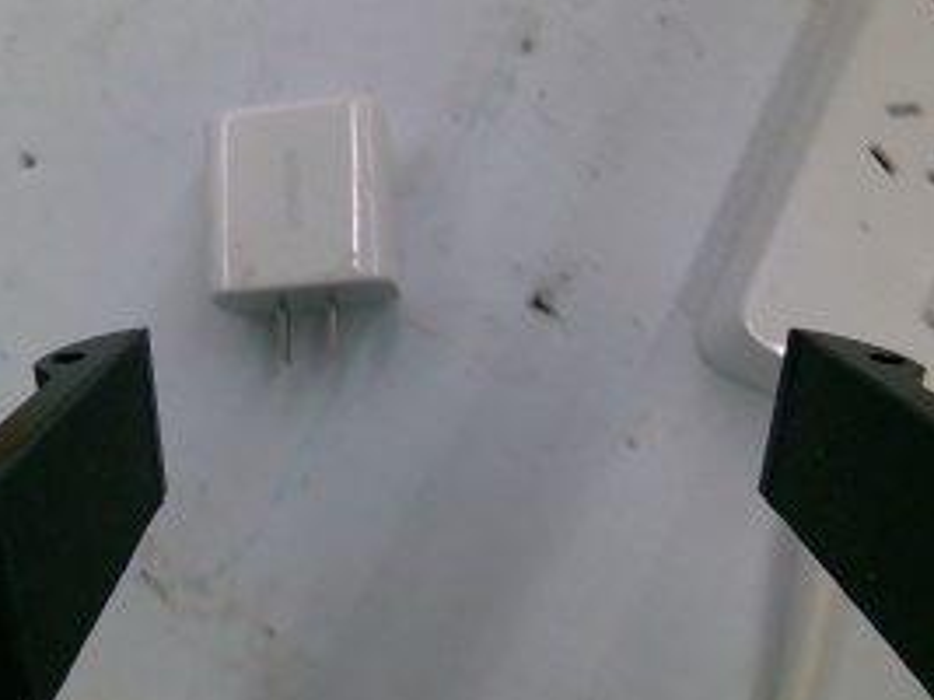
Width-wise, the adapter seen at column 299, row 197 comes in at 4.5cm.
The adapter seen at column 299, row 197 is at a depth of 18.6cm.
